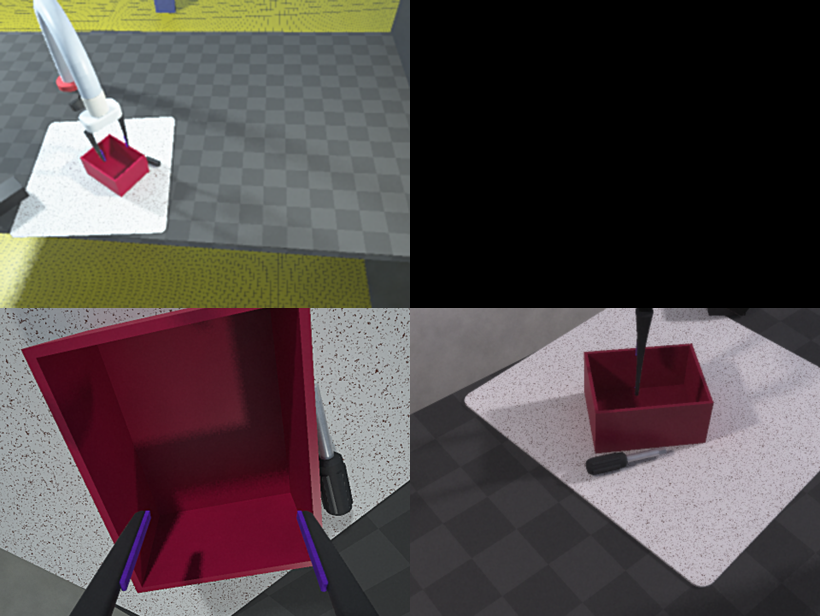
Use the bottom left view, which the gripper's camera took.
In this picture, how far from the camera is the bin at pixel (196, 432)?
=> 8.4 inches
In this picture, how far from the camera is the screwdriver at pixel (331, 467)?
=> 8.0 inches
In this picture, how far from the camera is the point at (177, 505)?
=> 9.5 inches
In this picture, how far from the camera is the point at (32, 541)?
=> 10.5 inches
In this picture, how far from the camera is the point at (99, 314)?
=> 7.2 inches
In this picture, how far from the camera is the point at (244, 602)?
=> 11.7 inches
